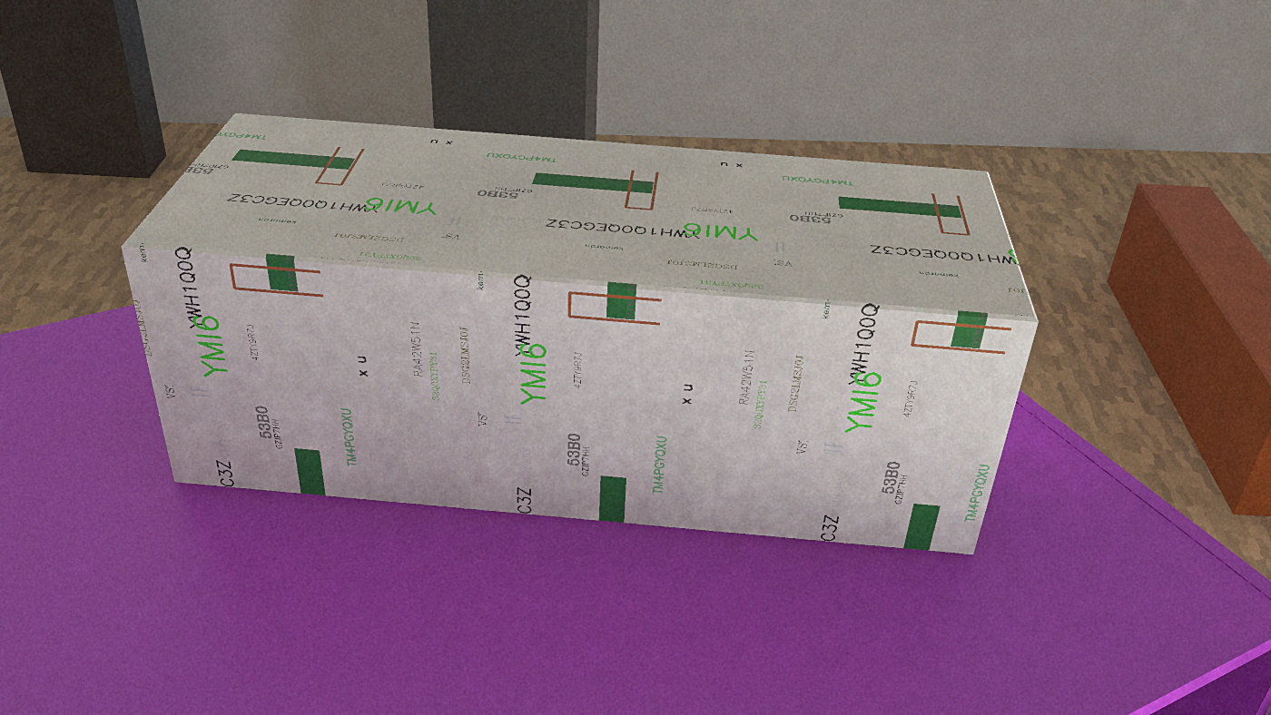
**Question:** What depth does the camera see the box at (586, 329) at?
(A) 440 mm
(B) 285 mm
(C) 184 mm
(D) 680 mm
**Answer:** (B) 285 mm

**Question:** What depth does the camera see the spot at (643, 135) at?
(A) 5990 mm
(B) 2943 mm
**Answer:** (B) 2943 mm

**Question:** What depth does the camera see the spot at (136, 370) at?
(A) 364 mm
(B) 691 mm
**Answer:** (A) 364 mm

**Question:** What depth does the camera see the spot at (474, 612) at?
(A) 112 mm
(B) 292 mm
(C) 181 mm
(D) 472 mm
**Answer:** (B) 292 mm

